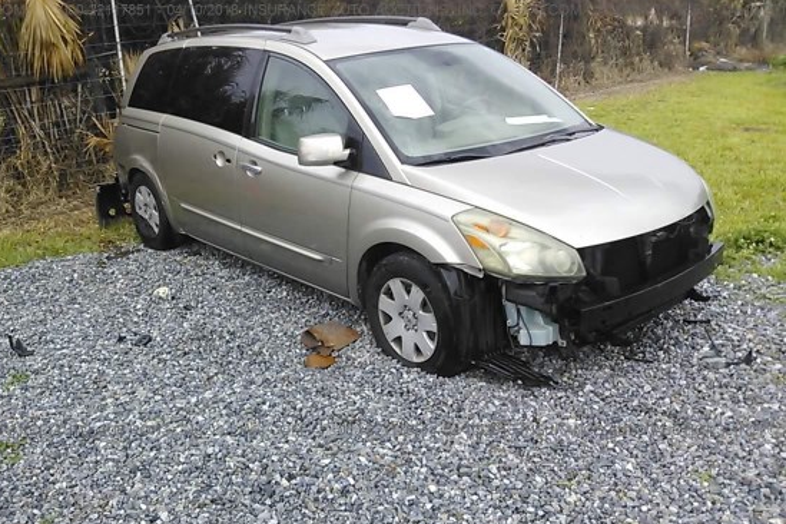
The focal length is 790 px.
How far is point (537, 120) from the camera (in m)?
4.68
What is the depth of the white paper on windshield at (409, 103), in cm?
446.5
